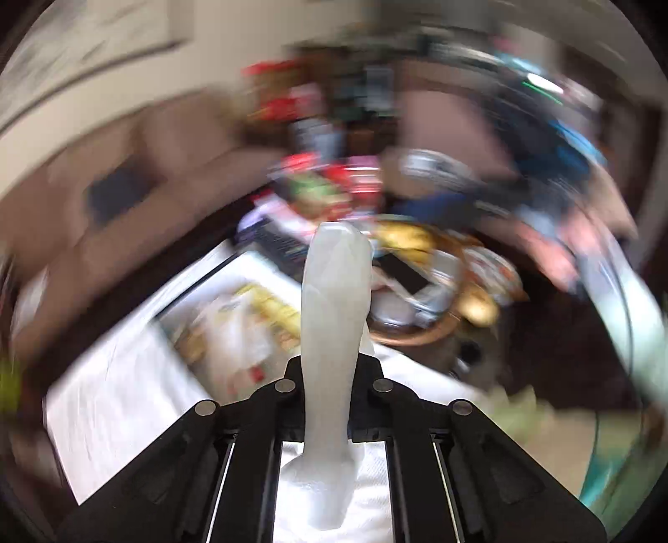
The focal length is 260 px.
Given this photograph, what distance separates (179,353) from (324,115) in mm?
2393

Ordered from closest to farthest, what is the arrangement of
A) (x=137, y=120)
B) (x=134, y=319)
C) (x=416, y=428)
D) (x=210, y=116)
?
1. (x=416, y=428)
2. (x=134, y=319)
3. (x=137, y=120)
4. (x=210, y=116)

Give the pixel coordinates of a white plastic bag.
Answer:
(334,301)

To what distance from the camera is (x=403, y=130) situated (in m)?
1.50

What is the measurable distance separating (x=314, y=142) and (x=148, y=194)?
1.44 meters

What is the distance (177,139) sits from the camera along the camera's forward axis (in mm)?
1227

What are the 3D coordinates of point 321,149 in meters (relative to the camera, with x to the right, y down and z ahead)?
(-0.097, -1.082, 2.151)

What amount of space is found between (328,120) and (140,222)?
1915 mm

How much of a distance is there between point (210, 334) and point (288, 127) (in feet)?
4.36

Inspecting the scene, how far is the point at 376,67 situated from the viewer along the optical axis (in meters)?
2.25

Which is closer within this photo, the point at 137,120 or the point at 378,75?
the point at 137,120

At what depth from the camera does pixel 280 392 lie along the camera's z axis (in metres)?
0.08

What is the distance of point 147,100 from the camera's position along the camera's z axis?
1112mm

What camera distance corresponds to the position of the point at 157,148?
119.7 centimetres

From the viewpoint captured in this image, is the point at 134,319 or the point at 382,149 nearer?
the point at 134,319

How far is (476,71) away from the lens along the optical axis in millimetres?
1130

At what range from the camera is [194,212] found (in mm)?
1073

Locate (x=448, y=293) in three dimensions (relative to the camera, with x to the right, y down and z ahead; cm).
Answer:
(26.2, 5.3, 53.8)
